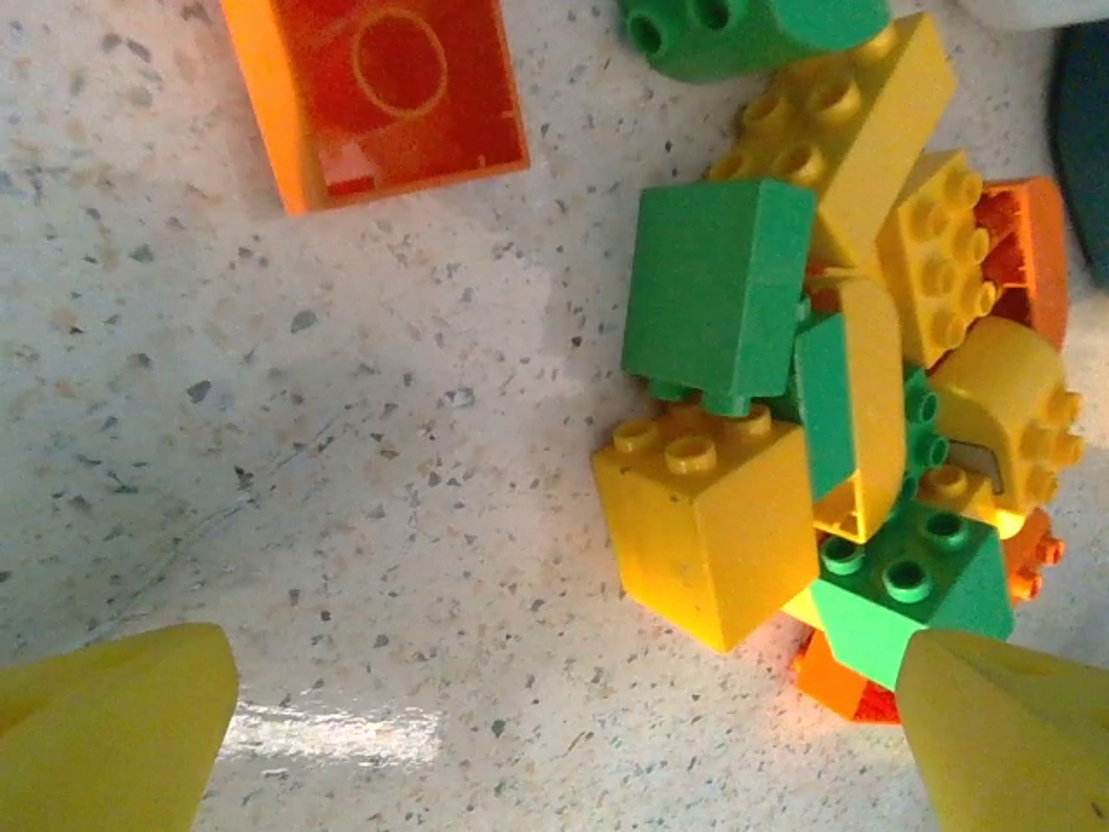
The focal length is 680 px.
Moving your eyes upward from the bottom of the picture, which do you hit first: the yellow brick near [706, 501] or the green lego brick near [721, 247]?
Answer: the yellow brick
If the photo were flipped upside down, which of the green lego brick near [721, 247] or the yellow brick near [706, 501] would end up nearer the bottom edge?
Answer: the green lego brick
